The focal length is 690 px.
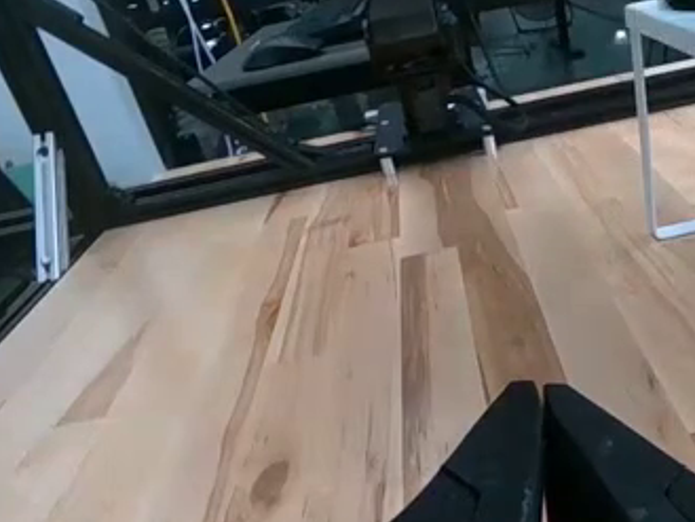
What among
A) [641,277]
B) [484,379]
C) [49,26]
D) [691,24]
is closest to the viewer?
[691,24]

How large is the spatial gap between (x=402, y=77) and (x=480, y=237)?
0.241 metres

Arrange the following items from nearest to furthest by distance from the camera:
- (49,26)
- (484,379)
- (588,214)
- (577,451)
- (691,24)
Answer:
(577,451) → (691,24) → (484,379) → (588,214) → (49,26)

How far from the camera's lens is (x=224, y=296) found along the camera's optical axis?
556 mm

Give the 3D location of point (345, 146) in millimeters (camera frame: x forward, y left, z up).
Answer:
(752, -1, 121)

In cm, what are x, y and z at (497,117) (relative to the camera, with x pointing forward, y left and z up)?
(72.0, -16.0, 15.3)

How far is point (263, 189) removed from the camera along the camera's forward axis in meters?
0.747

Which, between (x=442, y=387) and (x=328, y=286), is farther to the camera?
(x=328, y=286)

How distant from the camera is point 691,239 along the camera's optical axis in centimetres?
43.9

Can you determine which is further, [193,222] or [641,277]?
[193,222]

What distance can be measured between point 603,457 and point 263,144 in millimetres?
703

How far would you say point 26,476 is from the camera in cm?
41.6

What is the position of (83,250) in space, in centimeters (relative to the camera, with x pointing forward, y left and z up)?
(73.2, 25.2, 0.9)

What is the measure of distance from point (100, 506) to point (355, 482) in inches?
5.39

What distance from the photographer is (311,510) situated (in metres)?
0.325

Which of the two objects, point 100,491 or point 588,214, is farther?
point 588,214

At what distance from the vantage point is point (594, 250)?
461 millimetres

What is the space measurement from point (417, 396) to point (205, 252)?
32.8 centimetres

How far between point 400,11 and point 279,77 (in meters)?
0.455

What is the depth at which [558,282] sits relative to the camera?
0.438 m

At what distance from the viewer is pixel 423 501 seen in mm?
66

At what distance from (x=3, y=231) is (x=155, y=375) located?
1.263 ft

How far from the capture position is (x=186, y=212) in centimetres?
75.9
